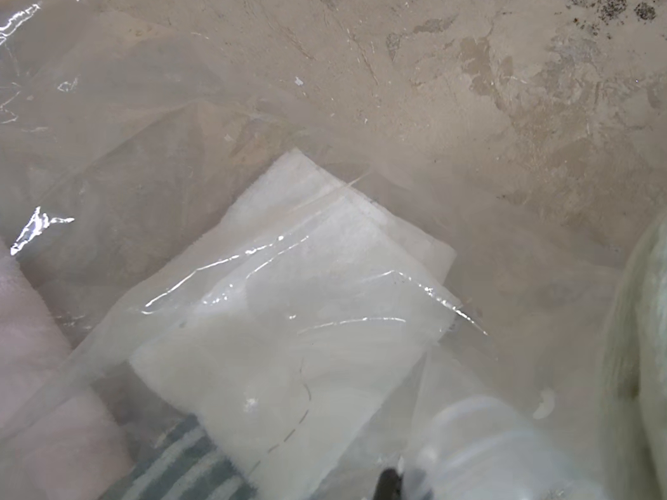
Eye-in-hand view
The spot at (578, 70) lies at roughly 32 centimeters from the camera.
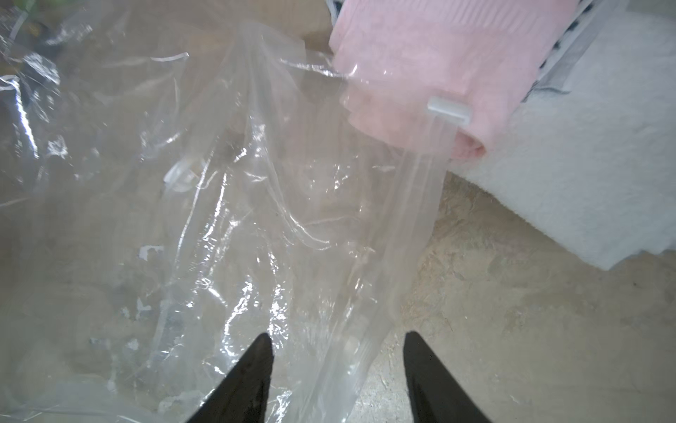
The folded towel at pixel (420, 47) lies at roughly 19 centimeters from the camera.
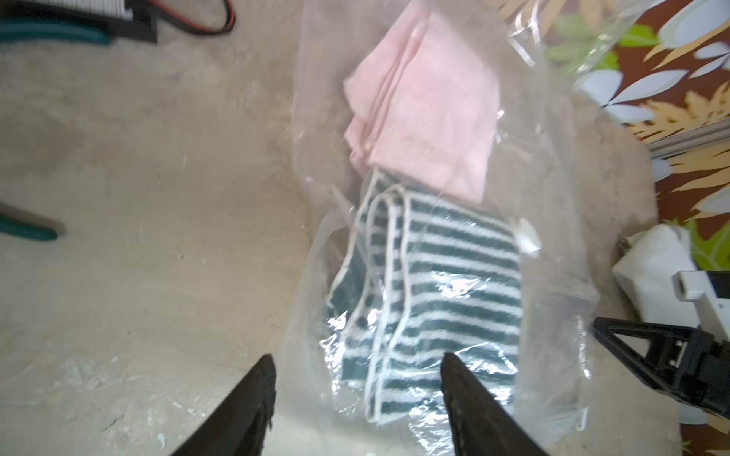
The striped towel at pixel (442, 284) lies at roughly 22 centimeters from the camera.
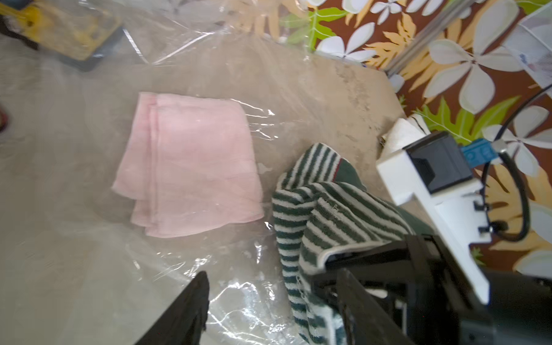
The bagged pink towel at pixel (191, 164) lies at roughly 30 centimeters from the camera.
